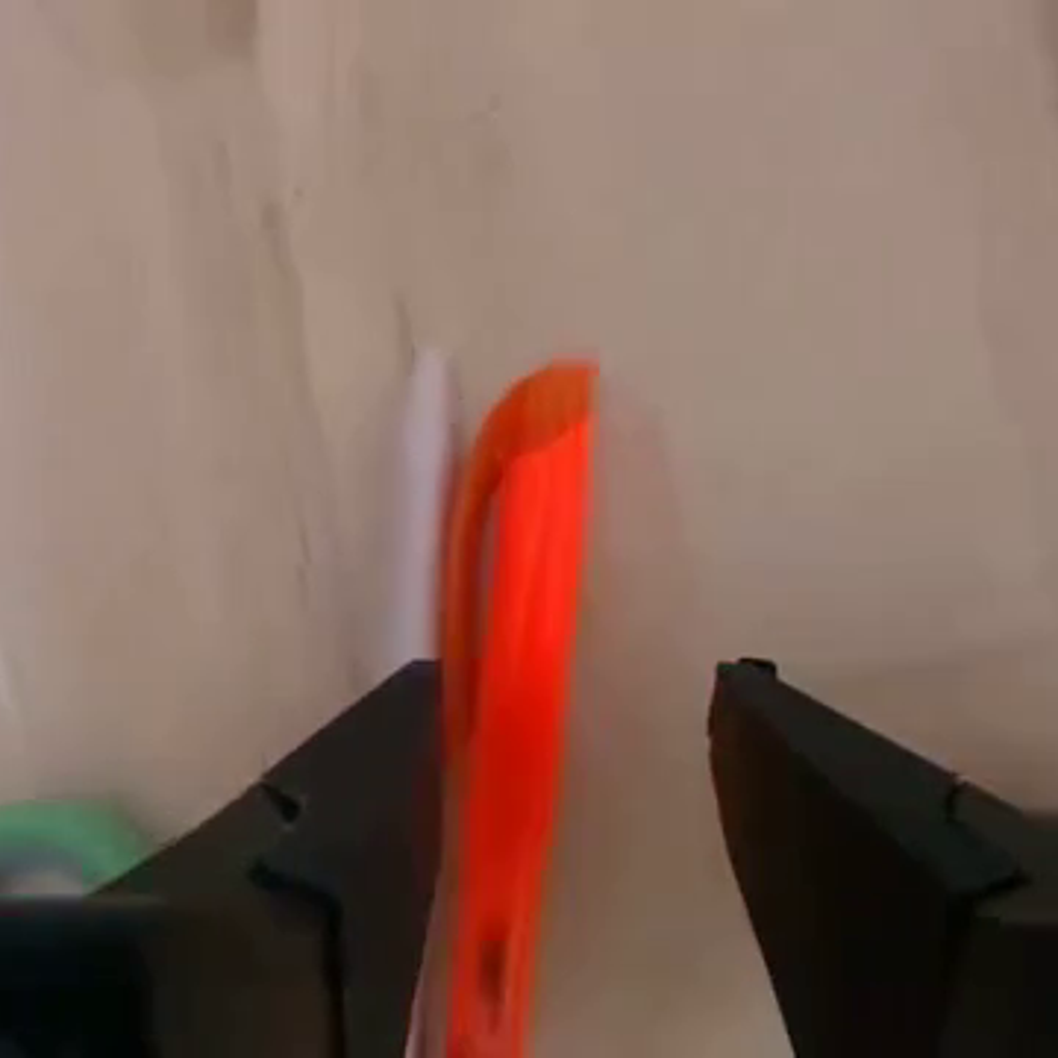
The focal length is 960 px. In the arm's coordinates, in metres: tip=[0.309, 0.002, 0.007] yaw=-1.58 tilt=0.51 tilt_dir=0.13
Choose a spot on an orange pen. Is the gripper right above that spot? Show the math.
Orange pen: pixel (512, 706)
Going straight down, the gripper lands at: (587, 697)
Error right in the picture ≈ -0.009 m
Error up in the picture ≈ -0.001 m
Picture right, in the arm's axes = (cos(yaw), sin(yaw)) = (cos(-1.58), sin(-1.58)) = (-0.009, -1.000)
Picture up, in the arm's axes = (-sin(yaw), cos(yaw)) = (1.000, -0.009)
Move = error right × picture right + error up × picture up = -0.009 × (-0.009, -1.000) + (-0.001) × (1.000, -0.009) = (-0.001, 0.009) m
New position = tip + move = (0.309, 0.002) + (-0.001, 0.009) = (0.308, 0.011) m
Length of the move = √((-0.001)² + 0.009²) = 0.009 m
Lined up (within 0.02 m)? 0.009 < 0.02, so yes
